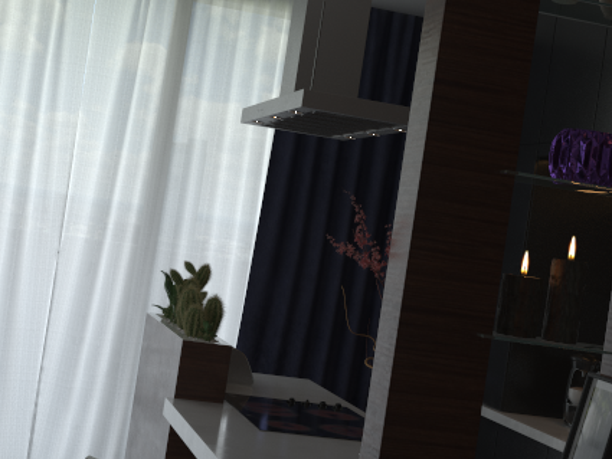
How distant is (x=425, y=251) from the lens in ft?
7.32

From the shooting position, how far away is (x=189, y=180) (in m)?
6.20

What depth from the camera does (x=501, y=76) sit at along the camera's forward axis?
88.8 inches

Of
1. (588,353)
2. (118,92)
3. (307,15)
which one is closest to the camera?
(307,15)

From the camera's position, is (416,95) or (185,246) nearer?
(416,95)

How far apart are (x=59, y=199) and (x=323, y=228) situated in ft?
4.20

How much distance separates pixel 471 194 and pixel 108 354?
4.13 meters

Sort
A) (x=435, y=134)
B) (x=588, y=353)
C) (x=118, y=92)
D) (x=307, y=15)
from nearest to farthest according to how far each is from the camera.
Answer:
(x=435, y=134)
(x=307, y=15)
(x=588, y=353)
(x=118, y=92)

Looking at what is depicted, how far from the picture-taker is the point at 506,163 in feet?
7.42

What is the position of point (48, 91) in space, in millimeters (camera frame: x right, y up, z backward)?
(-1221, 656, -5998)

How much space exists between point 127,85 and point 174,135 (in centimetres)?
34

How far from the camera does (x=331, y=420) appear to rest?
173 inches

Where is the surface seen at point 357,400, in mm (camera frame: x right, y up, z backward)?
(258, -851, -6356)

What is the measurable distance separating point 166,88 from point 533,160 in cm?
181

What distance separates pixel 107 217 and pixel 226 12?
1154mm

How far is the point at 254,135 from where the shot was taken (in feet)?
20.5

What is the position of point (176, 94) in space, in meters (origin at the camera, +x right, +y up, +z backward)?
(-0.62, 0.65, -6.10)

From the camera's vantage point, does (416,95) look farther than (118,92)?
No

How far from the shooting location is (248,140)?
6.26m

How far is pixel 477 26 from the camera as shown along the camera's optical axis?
2.24 meters

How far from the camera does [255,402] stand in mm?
4588

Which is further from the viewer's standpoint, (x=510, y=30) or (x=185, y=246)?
(x=185, y=246)

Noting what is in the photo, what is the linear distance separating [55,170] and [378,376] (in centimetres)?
400
